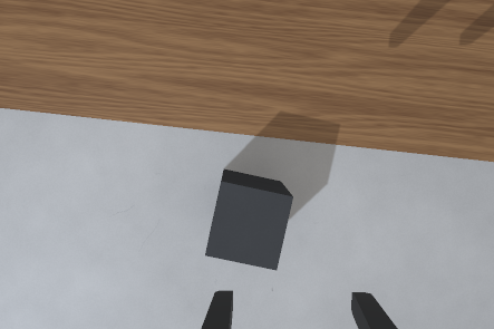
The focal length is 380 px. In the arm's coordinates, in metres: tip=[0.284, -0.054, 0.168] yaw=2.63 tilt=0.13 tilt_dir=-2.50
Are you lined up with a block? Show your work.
Block: at (249, 220)
Going straight down, the gripper lands at: (267, 224)
Gap right in the image ≈ -0.008 m
Gap up in the image ≈ 0.002 m
Image right, in the arm's axes = (cos(yaw), sin(yaw)) = (cos(2.63), sin(2.63)) = (-0.872, 0.490)
Image up, in the arm's axes = (-sin(yaw), cos(yaw)) = (-0.490, -0.872)
Move = gap right × image right + gap up × image up = -0.008 × (-0.872, 0.490) + 0.002 × (-0.490, -0.872) = (0.006, -0.006) m
Goal = tip + move = (0.284, -0.054) + (0.006, -0.006) = (0.290, -0.060) m
Length of the move = √(0.006² + (-0.006)²) = 0.008 m
Lined up (within 0.02 m)? 0.008 < 0.02, so yes
